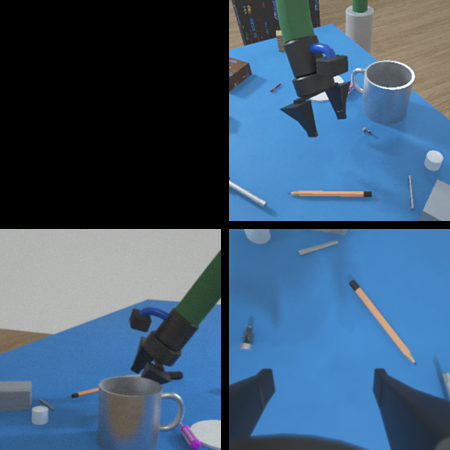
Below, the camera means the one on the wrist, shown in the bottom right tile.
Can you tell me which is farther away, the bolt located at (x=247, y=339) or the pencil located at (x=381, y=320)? pencil
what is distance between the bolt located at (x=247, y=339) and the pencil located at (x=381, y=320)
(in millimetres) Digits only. 140
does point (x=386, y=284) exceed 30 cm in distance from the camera nope
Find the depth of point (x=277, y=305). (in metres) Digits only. 0.148
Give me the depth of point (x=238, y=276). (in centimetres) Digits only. 14.7
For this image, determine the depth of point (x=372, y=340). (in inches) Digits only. 6.4
